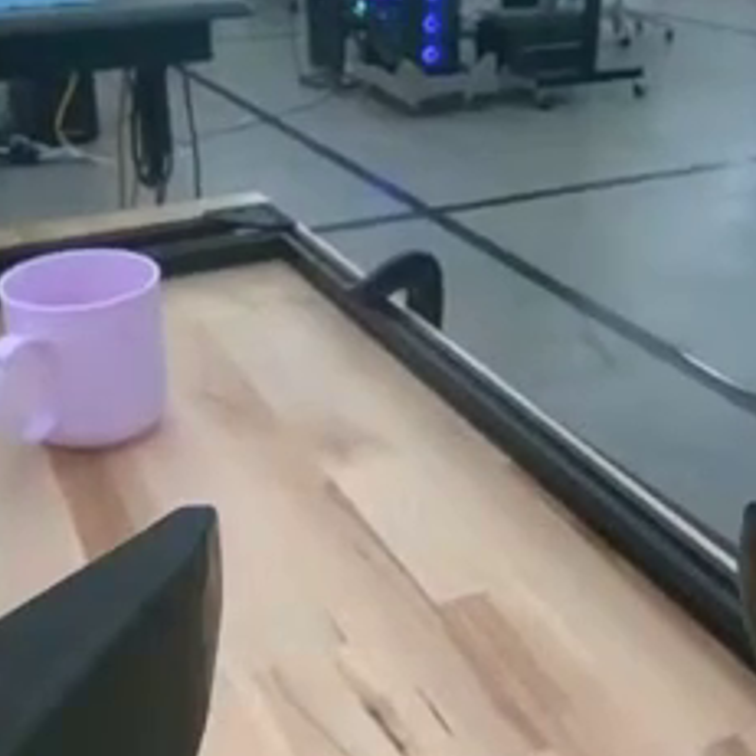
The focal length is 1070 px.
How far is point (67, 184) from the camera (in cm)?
362.4
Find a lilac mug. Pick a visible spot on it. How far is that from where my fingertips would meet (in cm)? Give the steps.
Where the fingertips would meet: at (483, 538), depth ≈ 10.9 cm
Lilac mug: at (73, 364), depth ≈ 55.4 cm
Forward = object depth - fingertip depth = 55.4 - 10.9 = 44.5 cm
Right of the fingertips ≈ -17.0 cm
Down from the fingertips ≈ -1.4 cm
Straight-line distance = √(forward² + right² + down²) = √(44.5² + (-17.0)² + (-1.4)²) = 47.7 cm
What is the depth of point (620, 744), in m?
0.398
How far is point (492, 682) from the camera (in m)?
0.427
